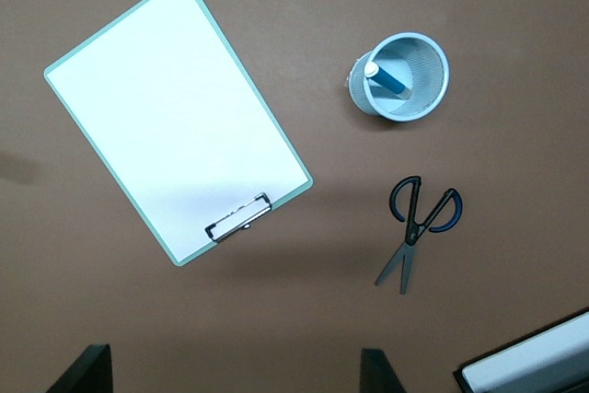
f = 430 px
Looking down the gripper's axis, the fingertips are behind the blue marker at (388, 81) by 32 cm.
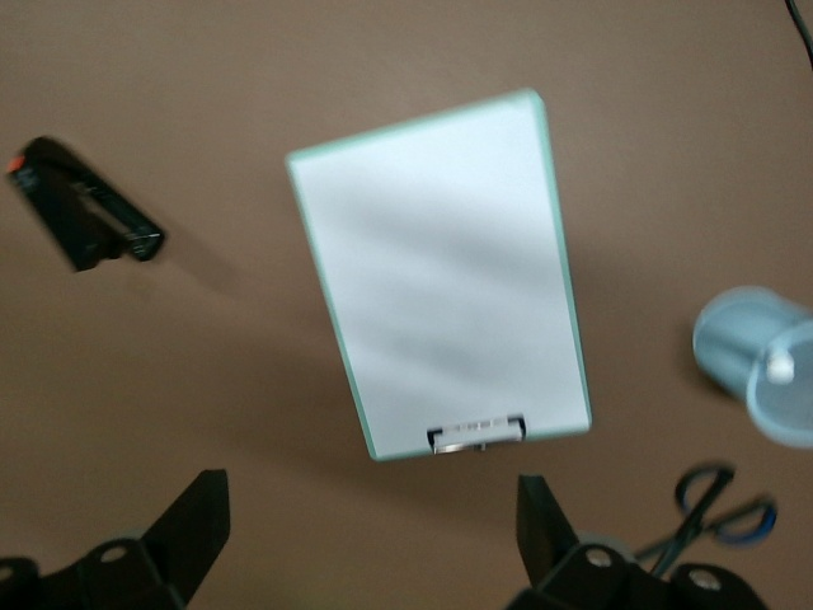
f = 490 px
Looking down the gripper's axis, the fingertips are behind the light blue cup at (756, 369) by 17 cm.
